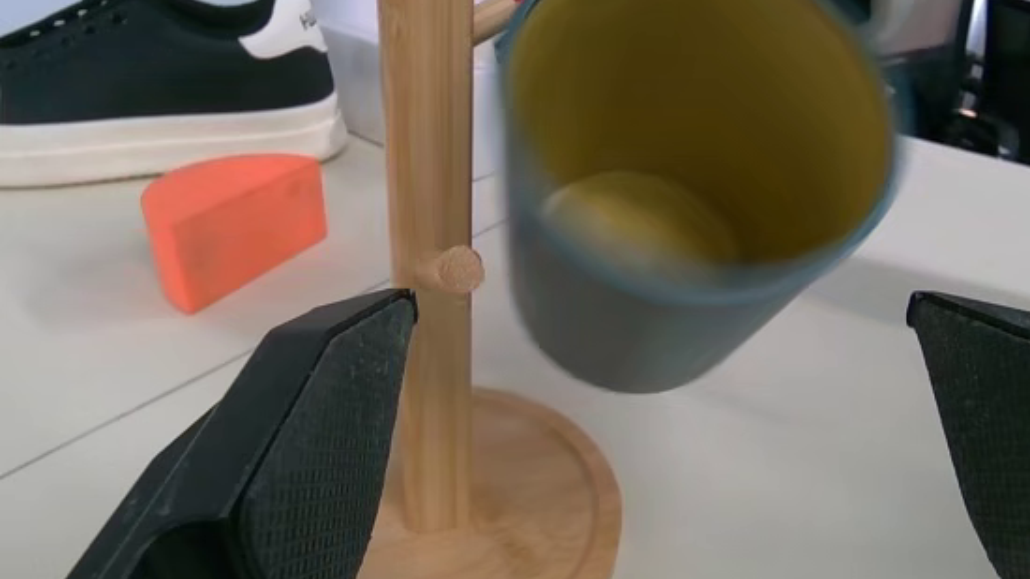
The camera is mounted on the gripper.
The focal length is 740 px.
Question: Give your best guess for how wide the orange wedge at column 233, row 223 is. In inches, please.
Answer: 2.5

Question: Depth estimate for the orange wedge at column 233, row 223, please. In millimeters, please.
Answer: 361

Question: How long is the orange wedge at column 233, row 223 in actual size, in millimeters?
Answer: 93

